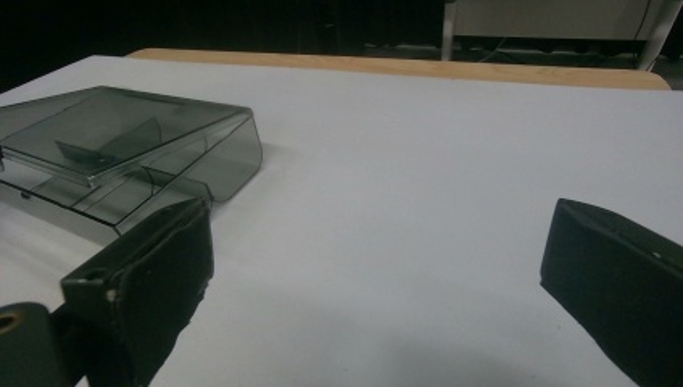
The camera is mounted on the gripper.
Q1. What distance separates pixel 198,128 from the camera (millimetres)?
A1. Roughly 240 mm

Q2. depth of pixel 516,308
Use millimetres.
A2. Roughly 171 mm

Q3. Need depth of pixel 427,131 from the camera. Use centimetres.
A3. Roughly 29.9 cm

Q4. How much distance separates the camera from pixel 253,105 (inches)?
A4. Roughly 14.7 in

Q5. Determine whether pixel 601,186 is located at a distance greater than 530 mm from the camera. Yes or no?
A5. No

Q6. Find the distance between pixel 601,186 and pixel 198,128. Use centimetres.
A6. Roughly 27.2 cm

